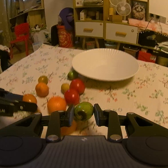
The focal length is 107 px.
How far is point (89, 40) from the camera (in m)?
1.312
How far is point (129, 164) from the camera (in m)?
0.034
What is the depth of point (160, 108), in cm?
20.1
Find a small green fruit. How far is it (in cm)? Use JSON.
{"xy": [83, 110], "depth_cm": 12.7}
